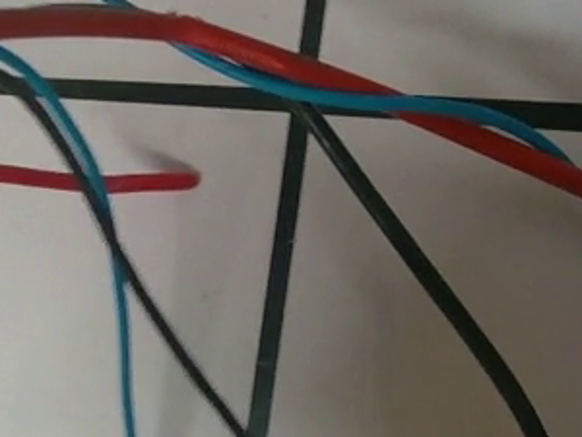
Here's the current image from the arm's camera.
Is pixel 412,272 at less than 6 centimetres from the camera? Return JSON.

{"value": false}

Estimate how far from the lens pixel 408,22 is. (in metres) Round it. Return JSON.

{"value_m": 0.12}

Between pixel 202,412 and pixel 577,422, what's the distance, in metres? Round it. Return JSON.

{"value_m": 0.06}

